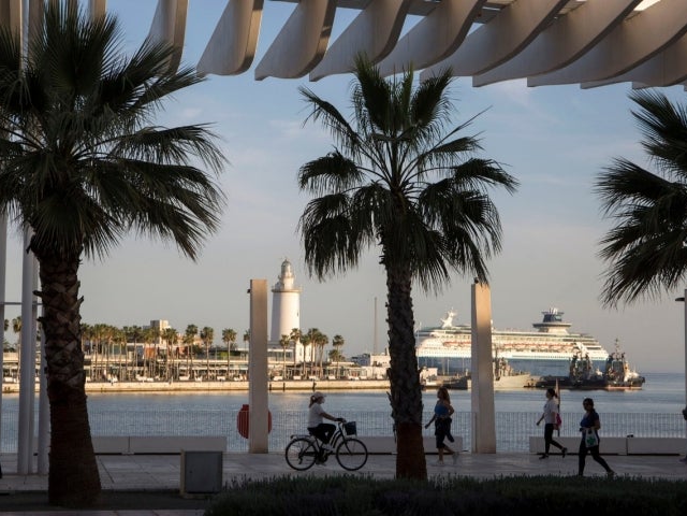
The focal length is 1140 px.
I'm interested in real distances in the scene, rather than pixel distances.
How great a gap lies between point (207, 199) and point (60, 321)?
224 cm

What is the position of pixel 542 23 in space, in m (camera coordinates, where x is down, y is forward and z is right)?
(-3.10, 15.07, 2.63)

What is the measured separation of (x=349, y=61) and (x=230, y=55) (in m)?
1.88

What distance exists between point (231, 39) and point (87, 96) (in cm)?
450

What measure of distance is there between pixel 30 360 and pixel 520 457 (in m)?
10.4

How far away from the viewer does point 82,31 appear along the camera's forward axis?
42.1 feet

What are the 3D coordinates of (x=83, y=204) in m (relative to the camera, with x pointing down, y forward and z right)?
(-0.60, 12.74, -2.92)

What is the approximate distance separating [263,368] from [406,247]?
816 cm

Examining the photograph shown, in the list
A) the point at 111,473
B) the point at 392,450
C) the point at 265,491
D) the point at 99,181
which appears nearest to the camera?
the point at 265,491

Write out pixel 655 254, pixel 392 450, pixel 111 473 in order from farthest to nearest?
1. pixel 392 450
2. pixel 111 473
3. pixel 655 254

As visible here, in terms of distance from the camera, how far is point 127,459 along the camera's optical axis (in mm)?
20979

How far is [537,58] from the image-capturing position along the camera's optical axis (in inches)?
697

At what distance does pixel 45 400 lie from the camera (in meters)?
17.4

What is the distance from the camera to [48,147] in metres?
12.8

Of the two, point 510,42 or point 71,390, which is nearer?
point 71,390

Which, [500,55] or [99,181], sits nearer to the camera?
[99,181]

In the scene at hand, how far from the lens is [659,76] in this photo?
18753mm

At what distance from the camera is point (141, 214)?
520 inches

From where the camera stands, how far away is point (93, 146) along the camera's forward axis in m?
13.0

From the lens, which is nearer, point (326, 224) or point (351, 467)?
point (326, 224)

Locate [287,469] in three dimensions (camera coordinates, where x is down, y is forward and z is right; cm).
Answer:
(358, 1927, -96)

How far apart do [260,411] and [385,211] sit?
8.53m

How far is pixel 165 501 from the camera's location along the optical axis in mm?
14237
